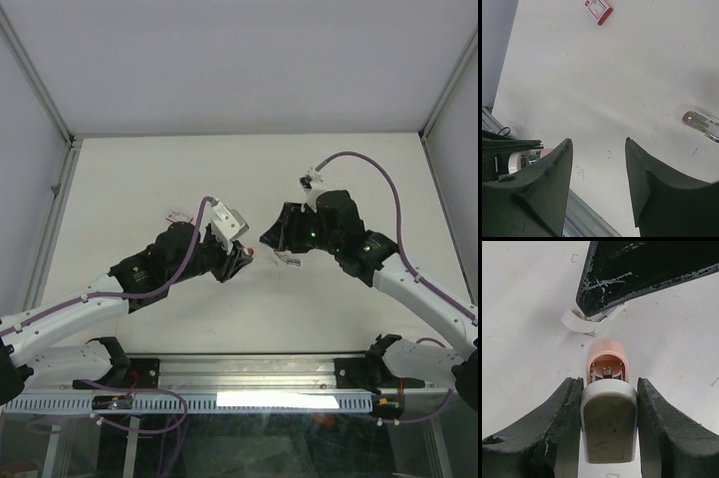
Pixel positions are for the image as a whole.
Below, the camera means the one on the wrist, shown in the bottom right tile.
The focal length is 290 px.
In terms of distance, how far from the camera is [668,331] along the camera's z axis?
0.37 m

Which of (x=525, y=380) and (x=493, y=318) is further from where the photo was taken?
(x=493, y=318)

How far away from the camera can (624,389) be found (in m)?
0.13

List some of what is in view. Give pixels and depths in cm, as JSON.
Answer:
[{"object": "stapler", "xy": [609, 417], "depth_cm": 13.1}]

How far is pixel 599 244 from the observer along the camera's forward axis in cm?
13.8

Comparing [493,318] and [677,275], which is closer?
[677,275]

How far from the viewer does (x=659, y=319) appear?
37.4 centimetres

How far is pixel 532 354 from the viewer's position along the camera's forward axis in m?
0.36

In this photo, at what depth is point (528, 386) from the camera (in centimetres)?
34.9

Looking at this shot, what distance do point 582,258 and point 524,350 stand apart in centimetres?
15.1

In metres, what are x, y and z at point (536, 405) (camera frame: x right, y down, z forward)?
(-0.074, 0.053, 0.342)

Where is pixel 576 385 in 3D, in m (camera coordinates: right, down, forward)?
(-0.010, 0.011, 0.132)

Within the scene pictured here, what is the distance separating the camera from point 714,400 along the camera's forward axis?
1.127 feet

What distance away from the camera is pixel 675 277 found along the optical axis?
133mm

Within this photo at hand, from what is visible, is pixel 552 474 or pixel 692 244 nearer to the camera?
pixel 552 474

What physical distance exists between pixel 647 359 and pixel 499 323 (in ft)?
0.63

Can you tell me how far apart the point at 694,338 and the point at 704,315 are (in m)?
0.04

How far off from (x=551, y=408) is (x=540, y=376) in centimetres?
25.5
